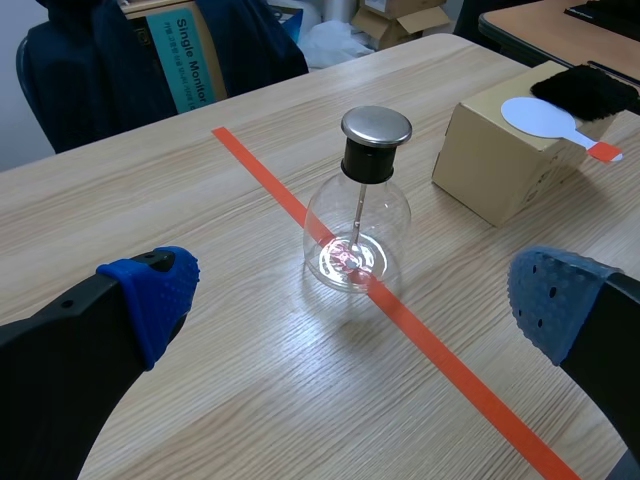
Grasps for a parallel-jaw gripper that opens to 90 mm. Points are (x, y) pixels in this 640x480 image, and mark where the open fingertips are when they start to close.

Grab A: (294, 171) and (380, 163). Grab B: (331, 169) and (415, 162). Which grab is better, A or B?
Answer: B

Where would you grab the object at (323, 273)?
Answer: [[330, 152], [410, 175]]

